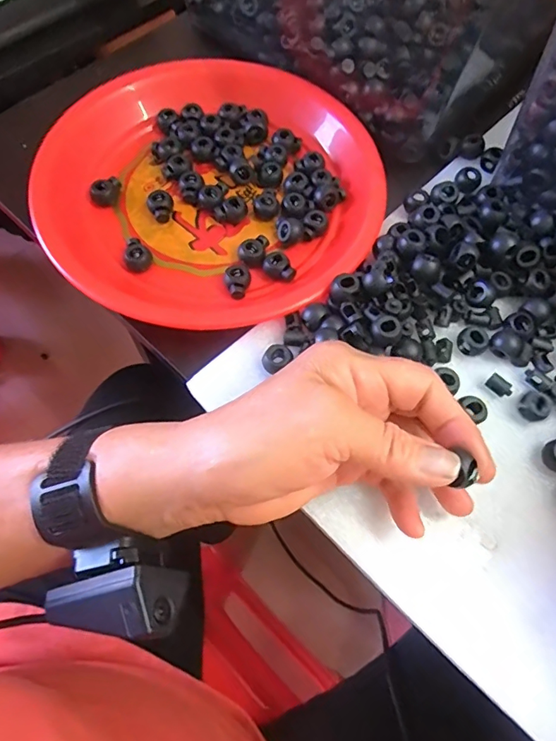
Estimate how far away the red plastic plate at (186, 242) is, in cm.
34.5
